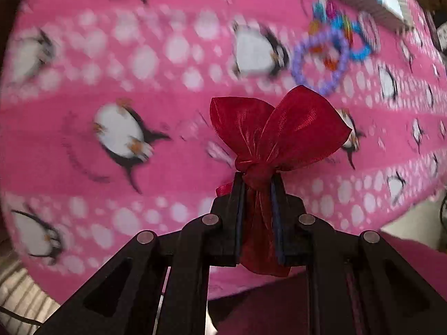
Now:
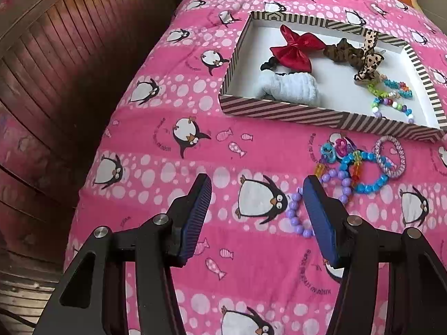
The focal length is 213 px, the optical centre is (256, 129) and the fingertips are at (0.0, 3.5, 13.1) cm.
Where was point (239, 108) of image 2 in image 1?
out of view
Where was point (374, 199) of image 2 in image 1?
[361, 67]
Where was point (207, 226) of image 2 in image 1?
[197, 94]
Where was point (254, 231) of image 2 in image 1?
[258, 92]
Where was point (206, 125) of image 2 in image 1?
out of view
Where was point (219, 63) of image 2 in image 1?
out of view
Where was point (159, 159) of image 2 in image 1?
[108, 13]
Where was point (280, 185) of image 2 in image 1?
[279, 35]
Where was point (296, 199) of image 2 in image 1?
[300, 52]
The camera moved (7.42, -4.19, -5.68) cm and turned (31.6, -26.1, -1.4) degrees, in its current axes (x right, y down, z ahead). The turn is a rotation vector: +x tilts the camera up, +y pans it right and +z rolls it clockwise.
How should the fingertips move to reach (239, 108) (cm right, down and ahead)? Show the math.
In image 1: out of view, so can't triangulate
Depth by eye ≈ 25.1 cm
Right of the camera = (x − centre x) × depth ÷ focal length = (239 − 256) × 25.1 ÷ 213 = -2.0 cm
Down from the camera = (y − centre y) × depth ÷ focal length = (108 − 129) × 25.1 ÷ 213 = -2.5 cm
From the fingertips = (right, down, depth) − fingertips = (-2.0, -2.5, 25.1) − (0.0, 3.5, 13.1) = (-2.0, -6.0, 12.0) cm
Would the fingertips close on that exact spot? no
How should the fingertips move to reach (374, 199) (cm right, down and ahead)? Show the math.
In image 1: (361, 67)
Lens distortion: large, but it has little effect on this depth
Corrected for the turn = (361, 67) rotated by (-31.6, 26.1, 1.4) degrees = (532, 195)
Parallax in x = 532 − 374 = 158 px
Pixels from centre = 532 − 256 = 276 px
Depth = (focal length × move right − pixels from centre × move ahead) ÷ parallax = (213 × 7.42 − 276 × (-5.68)) ÷ 158 = (1580.46 − (-1567.68)) ÷ 158 = 3148.14 ÷ 158 = 19.9 cm
Right of the camera ≈ 13.1 cm
Down from the camera ≈ 7.6 cm
From the fingertips = (right, down, depth) − fingertips = (13.1, 7.6, 19.9) − (0.0, 3.5, 13.1) = (13.1, 4.1, 6.8) cm
Would the fingertips close on that exact spot? no
